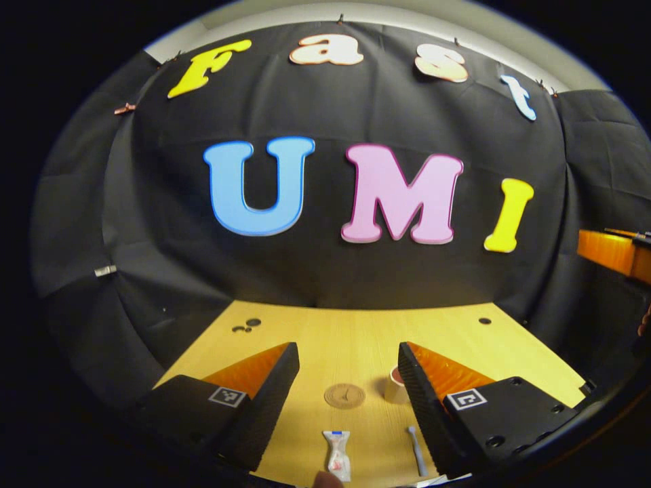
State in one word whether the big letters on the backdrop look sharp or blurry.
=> Sharp
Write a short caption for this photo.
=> Gripper over a table facing colourful letters
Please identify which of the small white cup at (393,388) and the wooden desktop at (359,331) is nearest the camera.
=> small white cup
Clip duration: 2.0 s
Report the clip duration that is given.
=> The clip duration is 2.0 s.
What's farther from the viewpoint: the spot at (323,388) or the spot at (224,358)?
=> spot at (224,358)
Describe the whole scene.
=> A fisheye view looks past two black and orange gripper fingers at a light wooden table holding a round brown disc, a small cup-like container and a few other small items. Behind it, a black cloth backdrop carries colourful letters spelling "Fast UMI".
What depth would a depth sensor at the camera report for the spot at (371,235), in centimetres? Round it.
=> 61
